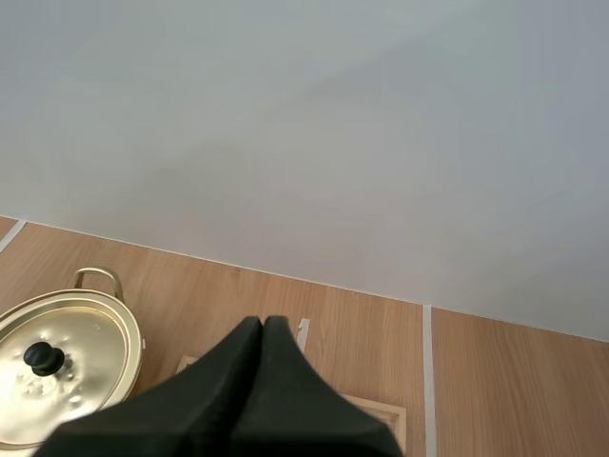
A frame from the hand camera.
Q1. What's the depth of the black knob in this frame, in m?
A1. ~0.338 m

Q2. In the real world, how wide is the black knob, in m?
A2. ~0.034 m

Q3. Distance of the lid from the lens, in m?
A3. ~0.374 m

